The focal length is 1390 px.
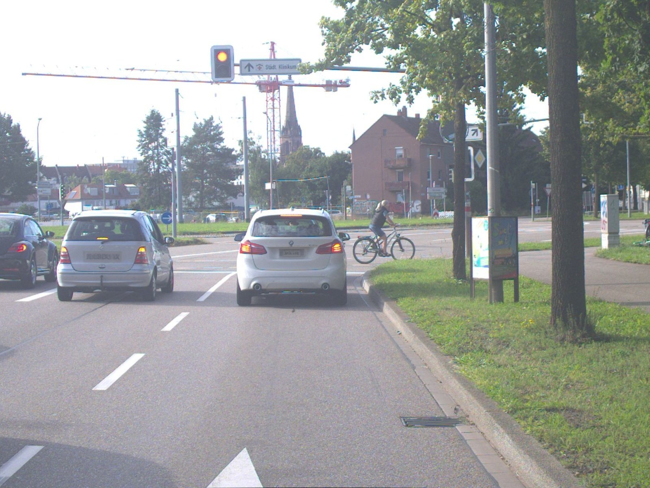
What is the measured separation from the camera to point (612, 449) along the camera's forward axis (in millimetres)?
8212

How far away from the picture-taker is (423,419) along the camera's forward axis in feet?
34.9

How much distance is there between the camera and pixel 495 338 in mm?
14682

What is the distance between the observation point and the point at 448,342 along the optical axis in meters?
14.6

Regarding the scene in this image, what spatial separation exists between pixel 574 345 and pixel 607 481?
6.54 m

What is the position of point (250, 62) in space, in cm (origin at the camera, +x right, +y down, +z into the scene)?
(-208, -505, 3900)

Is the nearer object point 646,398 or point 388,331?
point 646,398

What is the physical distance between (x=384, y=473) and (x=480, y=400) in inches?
95.8

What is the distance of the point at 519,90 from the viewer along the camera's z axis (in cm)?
2271

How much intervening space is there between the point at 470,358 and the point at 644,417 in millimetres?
4002

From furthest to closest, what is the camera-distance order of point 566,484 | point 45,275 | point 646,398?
1. point 45,275
2. point 646,398
3. point 566,484

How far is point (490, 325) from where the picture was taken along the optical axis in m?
16.3

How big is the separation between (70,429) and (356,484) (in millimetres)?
2689

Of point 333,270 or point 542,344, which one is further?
point 333,270

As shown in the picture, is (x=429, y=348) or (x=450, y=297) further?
(x=450, y=297)

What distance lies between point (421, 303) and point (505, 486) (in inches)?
479

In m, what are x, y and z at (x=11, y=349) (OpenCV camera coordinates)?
(-3.53, 1.18, 15.62)

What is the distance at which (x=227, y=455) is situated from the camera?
8.89 meters

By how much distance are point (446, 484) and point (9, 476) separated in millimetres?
2548

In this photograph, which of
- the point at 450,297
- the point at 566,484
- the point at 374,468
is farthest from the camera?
the point at 450,297

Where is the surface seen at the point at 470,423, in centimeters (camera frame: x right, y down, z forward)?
(109, 133, 1041)

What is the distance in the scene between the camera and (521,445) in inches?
339

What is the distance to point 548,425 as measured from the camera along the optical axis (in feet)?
29.7
